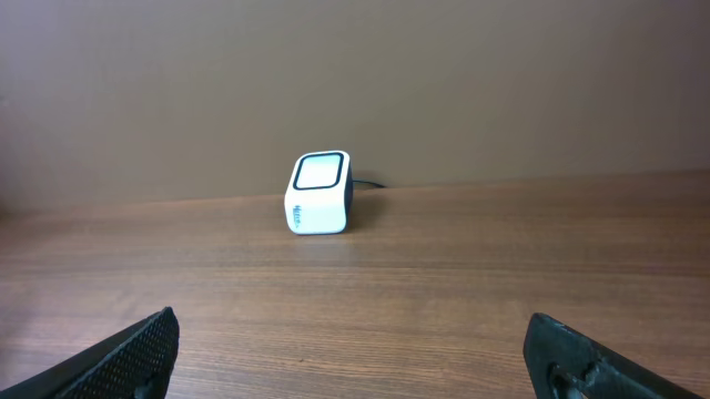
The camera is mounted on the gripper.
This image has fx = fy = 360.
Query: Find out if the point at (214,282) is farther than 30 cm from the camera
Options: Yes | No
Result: Yes
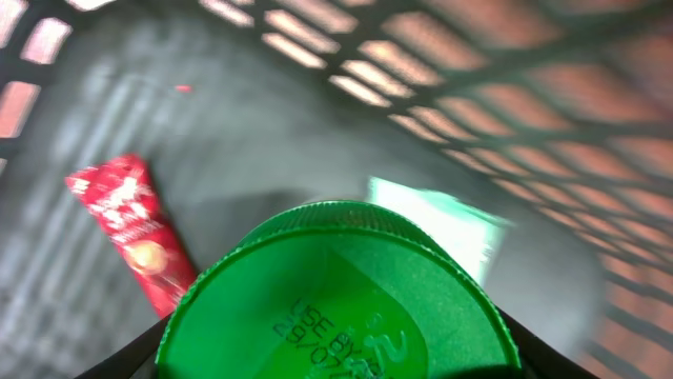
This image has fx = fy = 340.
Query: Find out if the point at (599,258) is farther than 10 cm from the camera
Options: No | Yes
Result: Yes
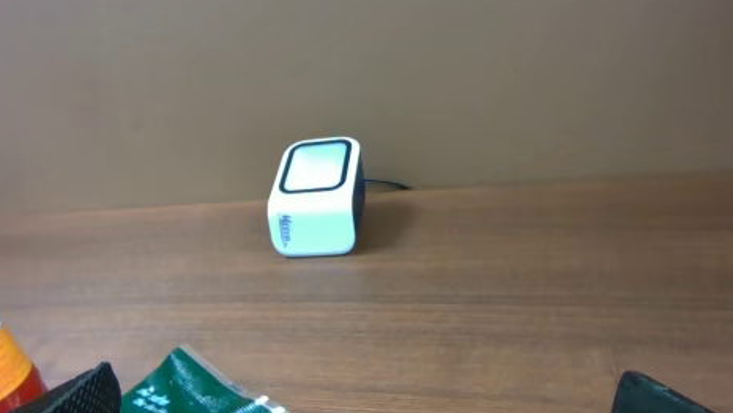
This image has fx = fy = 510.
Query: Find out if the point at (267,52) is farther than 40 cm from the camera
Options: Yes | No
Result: Yes
